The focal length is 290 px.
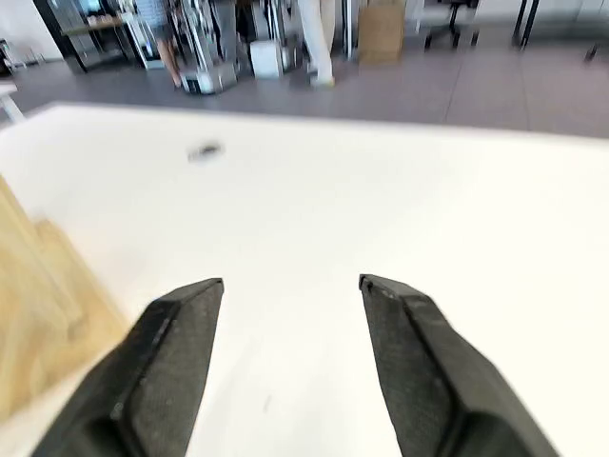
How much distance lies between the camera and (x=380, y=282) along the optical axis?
3.42 inches

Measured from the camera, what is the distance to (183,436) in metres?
0.07

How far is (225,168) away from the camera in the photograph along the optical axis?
14.86 inches

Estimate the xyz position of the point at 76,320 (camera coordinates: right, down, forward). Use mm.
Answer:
(-173, 51, 225)

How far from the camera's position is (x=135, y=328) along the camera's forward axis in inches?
2.56

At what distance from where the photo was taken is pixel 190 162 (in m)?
0.40

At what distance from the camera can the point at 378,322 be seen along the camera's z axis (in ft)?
0.28

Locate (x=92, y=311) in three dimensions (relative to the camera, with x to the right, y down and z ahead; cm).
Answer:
(-16.9, 4.7, 23.7)

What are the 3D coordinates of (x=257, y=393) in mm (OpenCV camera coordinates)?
(-25, 85, 177)

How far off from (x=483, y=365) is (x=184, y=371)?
0.07 m

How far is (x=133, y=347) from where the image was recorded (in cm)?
6.1

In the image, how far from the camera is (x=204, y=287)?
0.295 feet

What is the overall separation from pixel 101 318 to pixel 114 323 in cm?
1.5

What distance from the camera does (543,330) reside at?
193mm

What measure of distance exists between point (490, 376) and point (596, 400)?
0.18 meters
